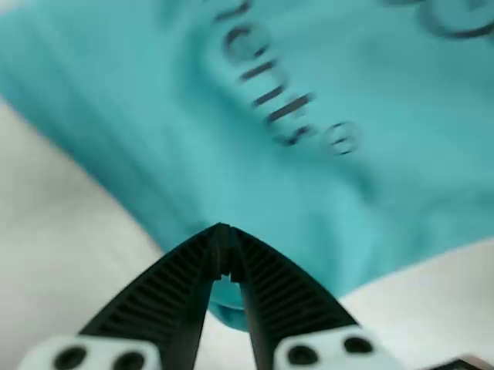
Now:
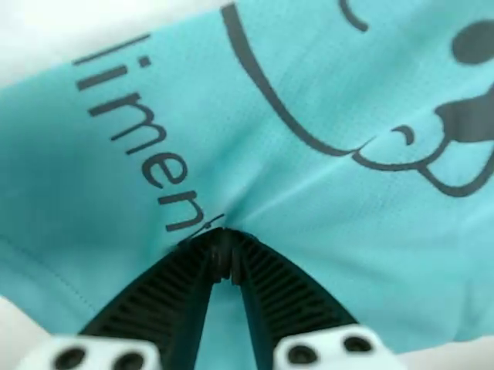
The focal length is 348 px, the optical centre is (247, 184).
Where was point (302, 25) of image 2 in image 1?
out of view
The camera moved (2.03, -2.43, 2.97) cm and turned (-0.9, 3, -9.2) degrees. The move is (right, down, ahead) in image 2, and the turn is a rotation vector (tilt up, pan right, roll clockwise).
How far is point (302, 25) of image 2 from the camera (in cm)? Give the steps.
In image 1: out of view, so can't triangulate
Depth by eye ~ 9.8 cm
